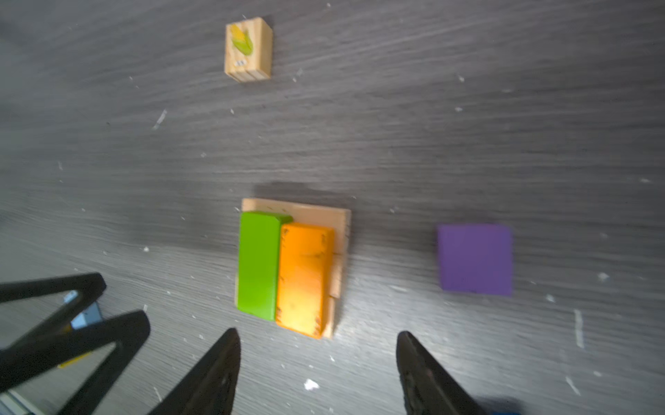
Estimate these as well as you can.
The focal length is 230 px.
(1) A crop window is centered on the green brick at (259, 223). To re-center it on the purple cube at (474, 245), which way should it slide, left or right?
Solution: right
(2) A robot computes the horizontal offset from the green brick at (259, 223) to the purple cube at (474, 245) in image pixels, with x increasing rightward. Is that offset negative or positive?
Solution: positive
